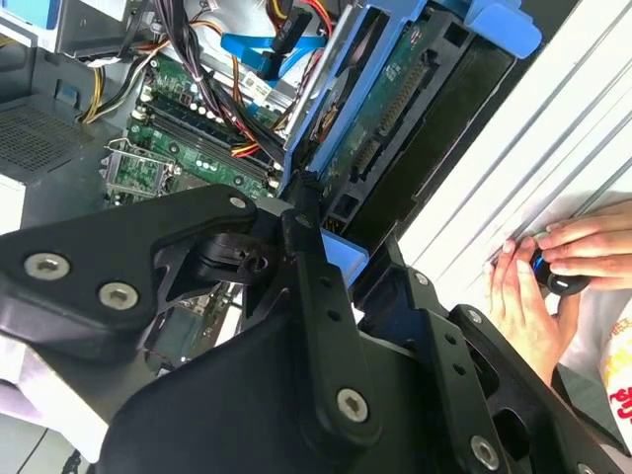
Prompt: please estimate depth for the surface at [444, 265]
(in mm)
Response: approx. 491 mm

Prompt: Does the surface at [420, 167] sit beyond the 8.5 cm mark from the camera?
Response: yes

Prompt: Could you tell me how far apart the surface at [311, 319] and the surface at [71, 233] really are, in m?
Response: approx. 0.047 m

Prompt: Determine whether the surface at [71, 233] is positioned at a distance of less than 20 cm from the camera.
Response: yes

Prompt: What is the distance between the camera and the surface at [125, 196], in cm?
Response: approx. 44.5 cm

